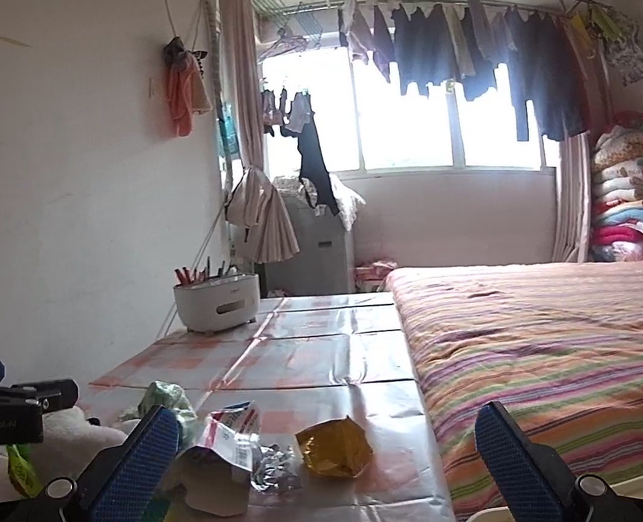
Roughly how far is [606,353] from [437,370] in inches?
11.00

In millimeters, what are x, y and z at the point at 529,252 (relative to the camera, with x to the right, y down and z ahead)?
(1672, -113, 2672)

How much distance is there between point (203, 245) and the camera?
1.591 m

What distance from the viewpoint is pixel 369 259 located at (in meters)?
2.856

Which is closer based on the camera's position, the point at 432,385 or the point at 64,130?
the point at 432,385

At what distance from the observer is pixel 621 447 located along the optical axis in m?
0.284

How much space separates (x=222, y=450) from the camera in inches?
10.81

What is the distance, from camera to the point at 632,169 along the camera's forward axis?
1818 millimetres

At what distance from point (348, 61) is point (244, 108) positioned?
134.0cm

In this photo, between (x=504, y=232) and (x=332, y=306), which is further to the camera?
(x=504, y=232)

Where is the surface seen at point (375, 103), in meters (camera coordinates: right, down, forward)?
(0.424, -1.278, 2.783)

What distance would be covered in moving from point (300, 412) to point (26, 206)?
0.746 metres

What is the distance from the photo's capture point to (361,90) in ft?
9.133

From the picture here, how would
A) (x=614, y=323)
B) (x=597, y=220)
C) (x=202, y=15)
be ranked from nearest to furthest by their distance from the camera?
1. (x=614, y=323)
2. (x=202, y=15)
3. (x=597, y=220)

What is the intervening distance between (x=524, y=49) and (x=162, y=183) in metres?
2.435

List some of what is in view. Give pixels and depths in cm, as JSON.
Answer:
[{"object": "white utensil holder", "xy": [216, 301], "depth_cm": 82.5}, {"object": "torn white carton", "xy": [219, 476], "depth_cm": 26.2}, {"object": "yellow snack bag", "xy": [333, 445], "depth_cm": 29.9}, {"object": "crumpled silver foil wrapper", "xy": [276, 466], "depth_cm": 31.1}]

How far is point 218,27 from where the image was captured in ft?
5.671

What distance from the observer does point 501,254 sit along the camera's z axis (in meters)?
2.714
